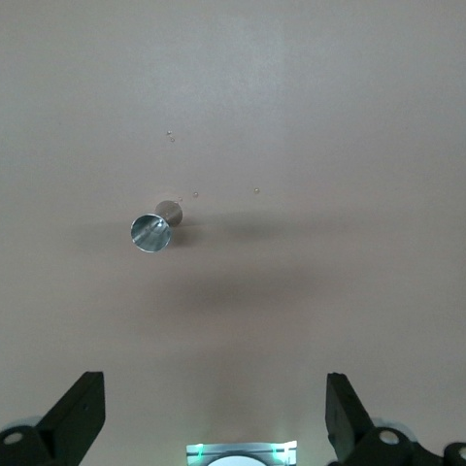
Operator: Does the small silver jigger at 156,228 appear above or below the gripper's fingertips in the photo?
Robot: above
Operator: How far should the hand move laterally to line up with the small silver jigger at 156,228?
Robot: left by 3.7 in
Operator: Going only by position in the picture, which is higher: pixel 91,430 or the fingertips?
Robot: the fingertips
